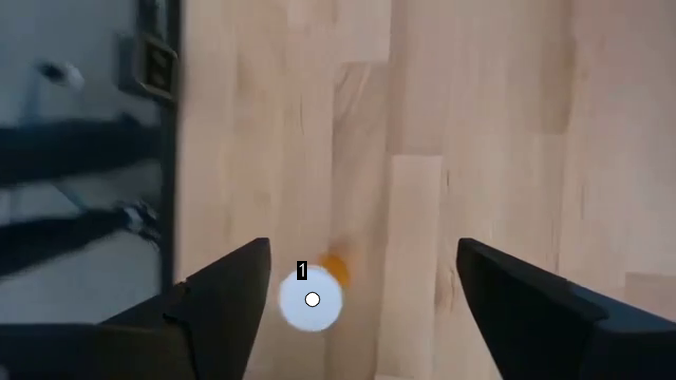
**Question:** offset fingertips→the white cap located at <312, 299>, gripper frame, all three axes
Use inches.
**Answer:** left: 1.1 inches, down: 3.8 inches and forward: 3.9 inches

